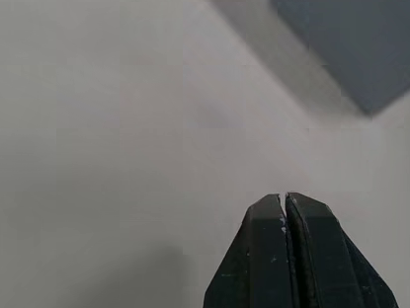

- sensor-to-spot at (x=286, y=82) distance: 7.0 inches
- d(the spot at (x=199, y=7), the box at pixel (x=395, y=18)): 3.3 inches
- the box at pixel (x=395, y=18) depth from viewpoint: 5.8 inches
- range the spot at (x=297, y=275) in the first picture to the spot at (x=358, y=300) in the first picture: 0.5 inches
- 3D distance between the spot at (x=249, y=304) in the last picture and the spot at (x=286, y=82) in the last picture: 5.3 inches
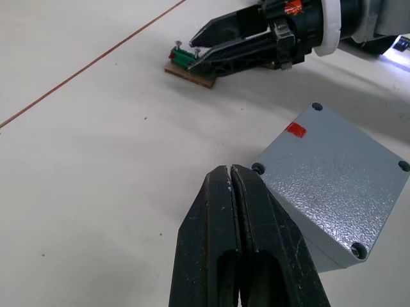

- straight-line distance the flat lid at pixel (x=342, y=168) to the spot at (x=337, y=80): 6.8 inches
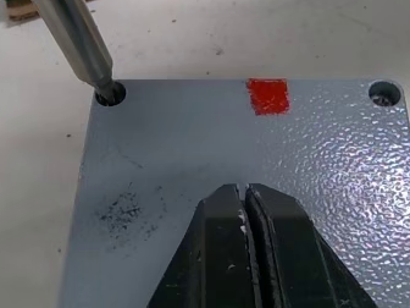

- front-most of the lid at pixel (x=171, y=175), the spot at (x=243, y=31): the lid at pixel (x=171, y=175)
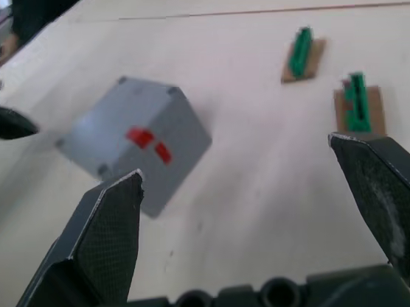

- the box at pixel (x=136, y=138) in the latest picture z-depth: 6.1 inches
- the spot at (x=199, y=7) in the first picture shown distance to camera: 7.1 inches
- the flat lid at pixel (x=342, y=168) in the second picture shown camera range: 5.6 inches
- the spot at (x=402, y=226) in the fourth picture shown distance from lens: 2.6 inches
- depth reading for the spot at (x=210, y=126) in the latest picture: 8.4 inches
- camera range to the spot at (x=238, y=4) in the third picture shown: 8.3 inches
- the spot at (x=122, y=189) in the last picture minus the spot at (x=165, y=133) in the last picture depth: -3.3 inches
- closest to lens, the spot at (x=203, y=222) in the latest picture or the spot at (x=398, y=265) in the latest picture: the spot at (x=398, y=265) in the latest picture
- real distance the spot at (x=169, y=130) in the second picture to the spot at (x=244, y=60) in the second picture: 3.3 inches
